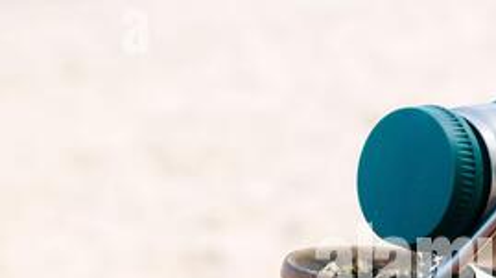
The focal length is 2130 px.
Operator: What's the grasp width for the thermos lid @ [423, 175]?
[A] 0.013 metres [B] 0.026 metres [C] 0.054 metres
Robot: C
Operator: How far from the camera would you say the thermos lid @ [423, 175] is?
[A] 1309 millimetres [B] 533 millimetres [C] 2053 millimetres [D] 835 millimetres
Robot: D
